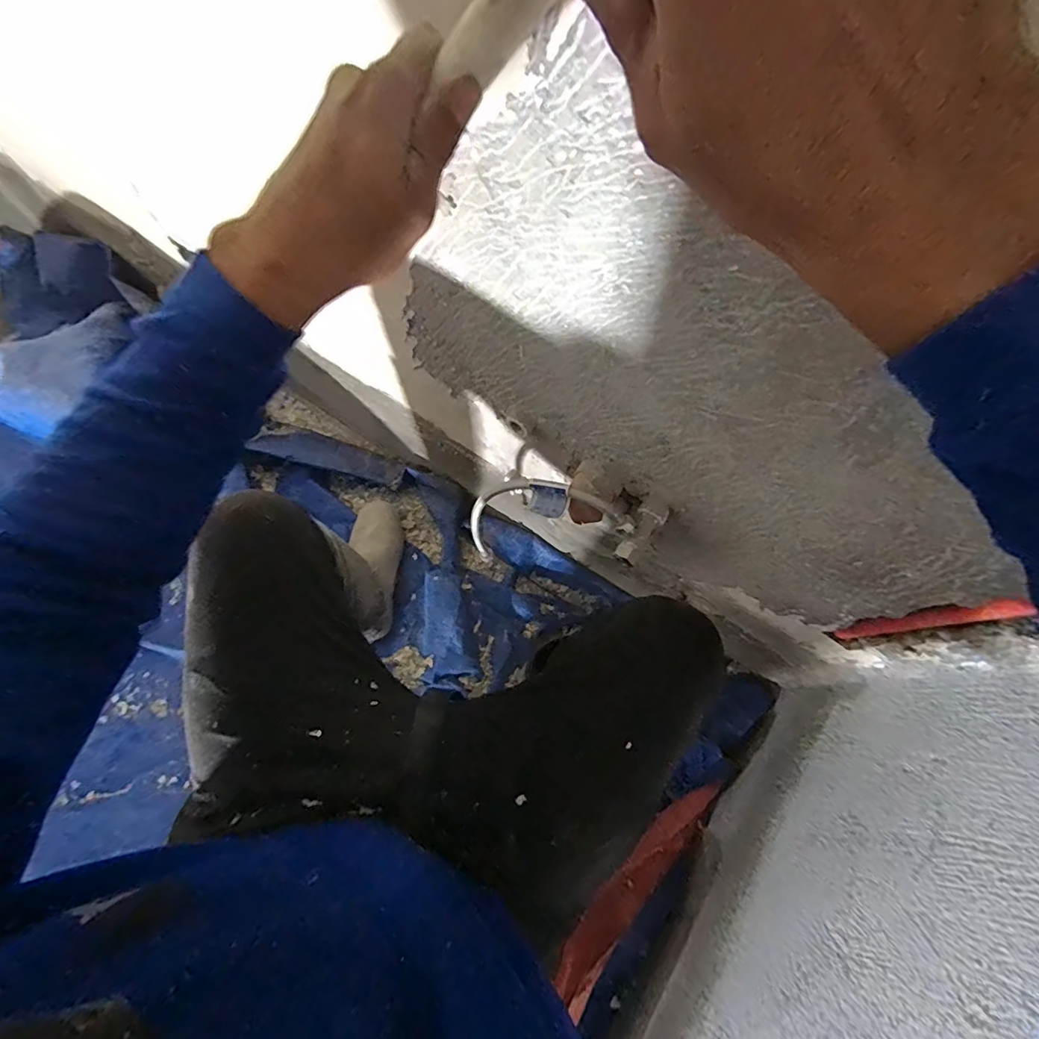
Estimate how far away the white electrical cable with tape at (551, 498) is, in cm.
71.4
